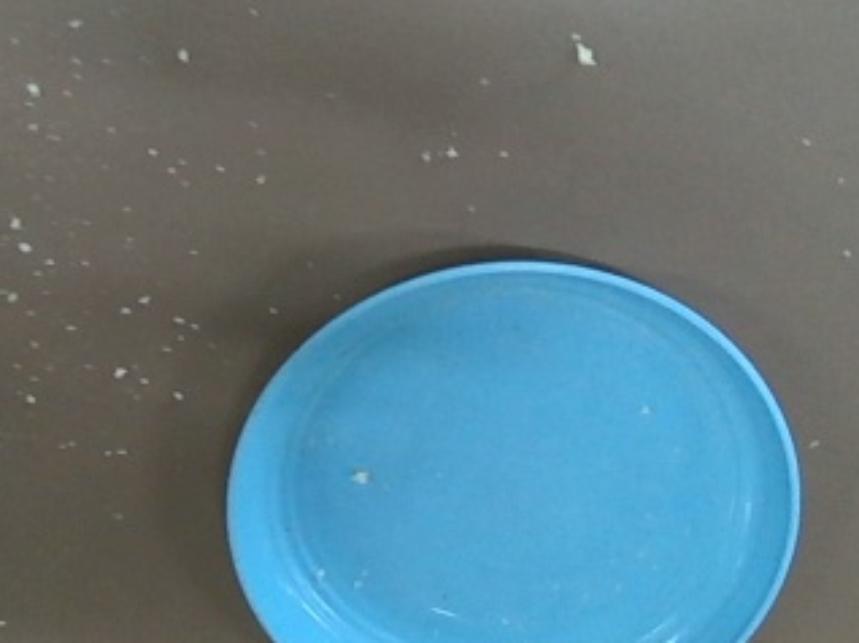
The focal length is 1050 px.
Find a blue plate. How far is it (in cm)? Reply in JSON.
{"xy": [514, 466], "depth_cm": 37.9}
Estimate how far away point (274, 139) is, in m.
0.347
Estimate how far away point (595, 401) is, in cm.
36.7
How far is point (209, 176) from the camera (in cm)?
35.3
